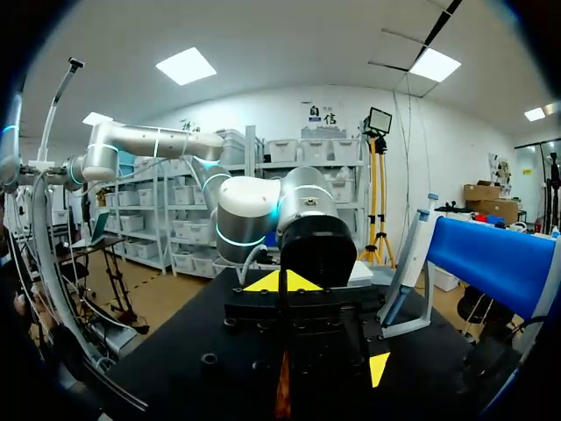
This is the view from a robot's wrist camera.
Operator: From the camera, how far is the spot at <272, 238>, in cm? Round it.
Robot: 180 cm
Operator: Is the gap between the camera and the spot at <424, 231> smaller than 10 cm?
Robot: No
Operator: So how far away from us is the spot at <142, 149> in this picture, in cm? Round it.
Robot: 44 cm
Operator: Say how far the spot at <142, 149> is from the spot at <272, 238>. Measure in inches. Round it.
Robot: 59 in
